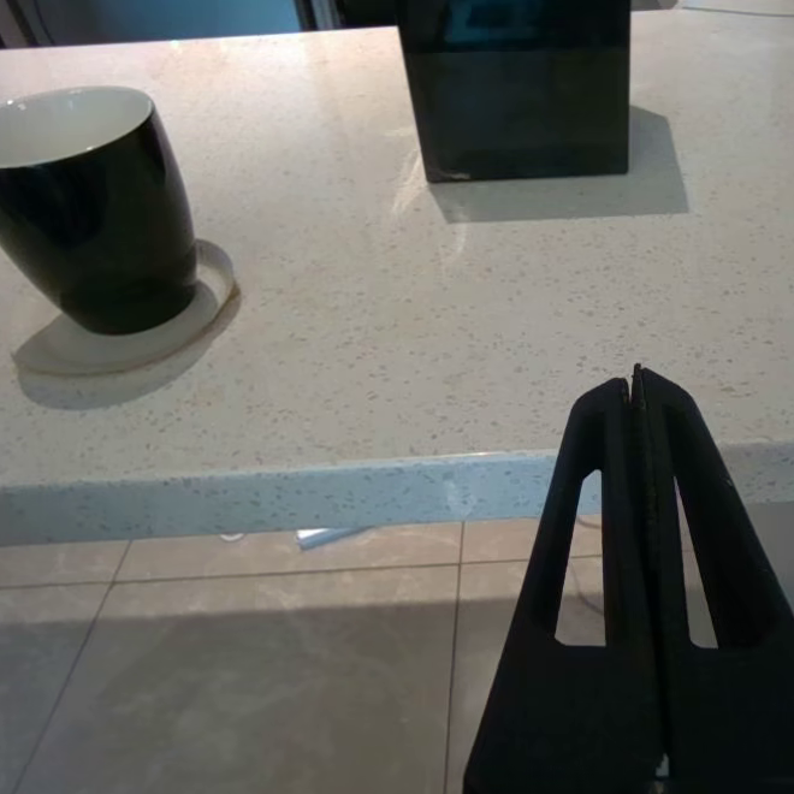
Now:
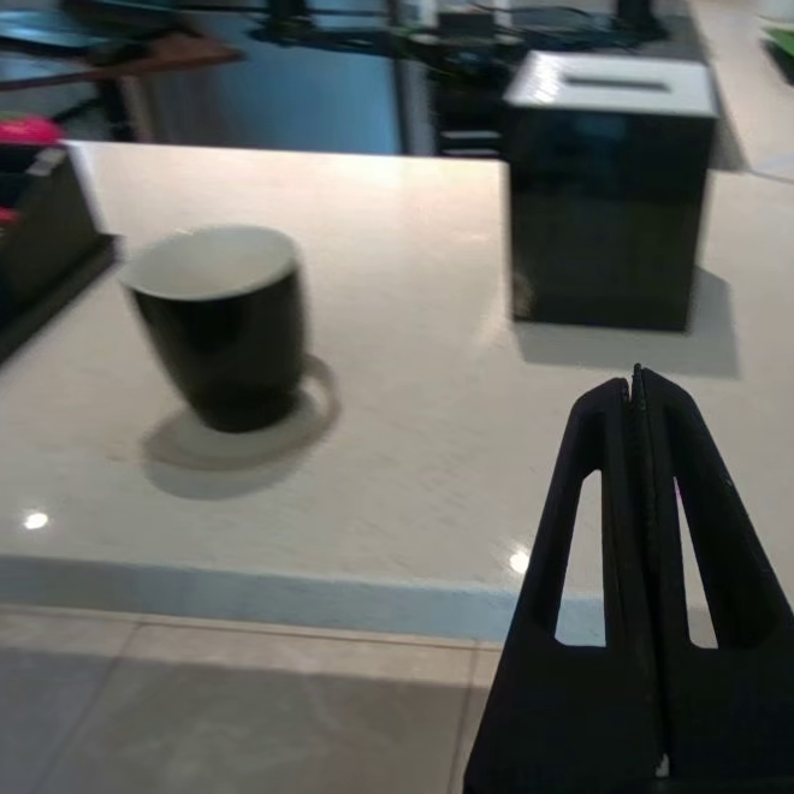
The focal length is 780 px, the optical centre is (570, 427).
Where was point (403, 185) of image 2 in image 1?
[291, 62]
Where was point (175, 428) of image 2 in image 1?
[52, 338]
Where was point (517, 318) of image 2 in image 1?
[436, 179]
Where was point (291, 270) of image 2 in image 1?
[148, 125]
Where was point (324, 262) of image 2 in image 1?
[213, 149]
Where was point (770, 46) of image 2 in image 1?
out of view
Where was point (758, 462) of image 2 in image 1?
[718, 294]
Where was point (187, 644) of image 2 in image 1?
[164, 597]
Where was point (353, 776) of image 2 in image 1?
[352, 703]
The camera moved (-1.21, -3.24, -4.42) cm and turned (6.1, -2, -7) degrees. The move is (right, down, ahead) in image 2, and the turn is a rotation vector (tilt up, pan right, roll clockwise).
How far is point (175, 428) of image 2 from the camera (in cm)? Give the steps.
In image 1: (52, 338)
Lens distortion: small
Without the rotation = (52, 338) rotated by (-6.1, 2, 7) degrees = (105, 364)
Shift in x = 105 - 175 = -70 px
Pixels from centre = 105 - 570 = -465 px
Depth = (focal length * move right - pixels from centre * move ahead) / shift = (780 * (-1.21) - (-465) * (-4.42)) / (-70) = (-943.8 - 2055.3) / (-70) = -2999.1 / (-70) = 42.8 cm
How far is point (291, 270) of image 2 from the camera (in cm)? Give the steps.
In image 1: (148, 125)
Lens distortion: small
Without the rotation = (148, 125) rotated by (-6.1, 2, 7) degrees = (230, 177)
Shift in y = 177 - 270 = -93 px
Pixels from centre = 177 - 427 = -250 px
Depth = (focal length * move down - pixels from centre * move ahead) / shift = (780 * (-3.24) - (-250) * (-4.42)) / (-93) = (-2527.2 - 1105) / (-93) = -3632.2 / (-93) = 39.1 cm
